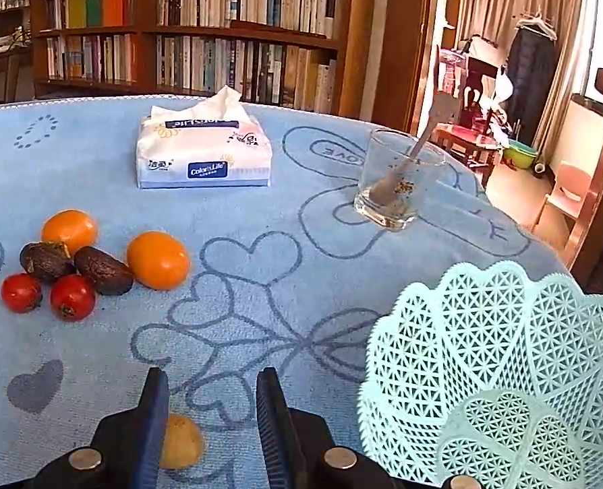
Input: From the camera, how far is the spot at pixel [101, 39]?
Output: 1.520 m
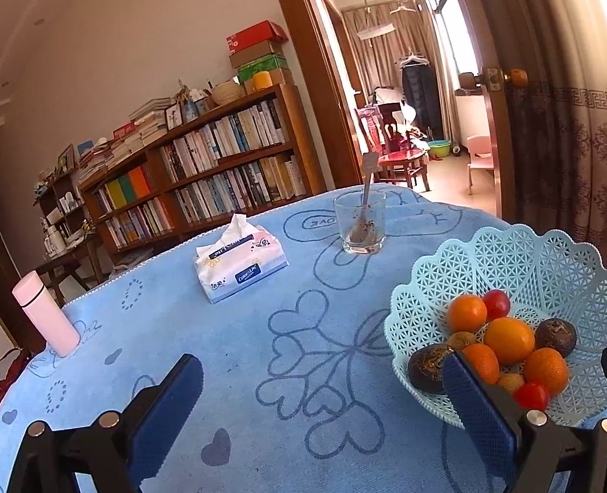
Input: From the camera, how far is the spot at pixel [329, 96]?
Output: 1.289 m
